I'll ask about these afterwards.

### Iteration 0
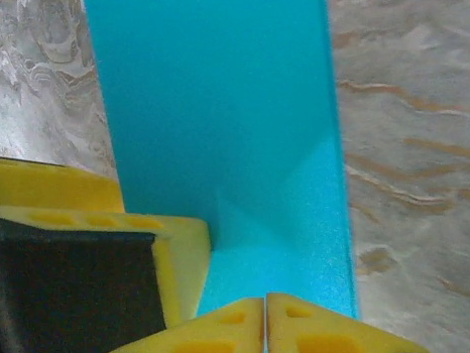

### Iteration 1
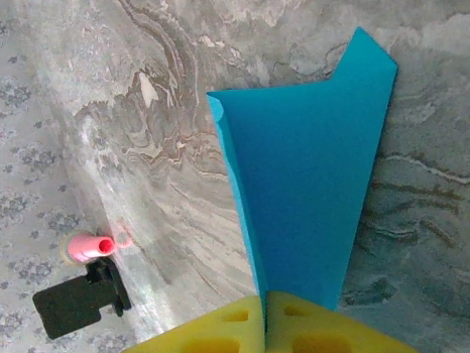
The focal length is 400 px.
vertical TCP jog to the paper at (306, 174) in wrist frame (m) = up: 0.03
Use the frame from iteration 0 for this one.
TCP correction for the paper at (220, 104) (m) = left: 0.01 and up: 0.04
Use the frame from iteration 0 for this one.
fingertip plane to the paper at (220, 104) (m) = 0.04
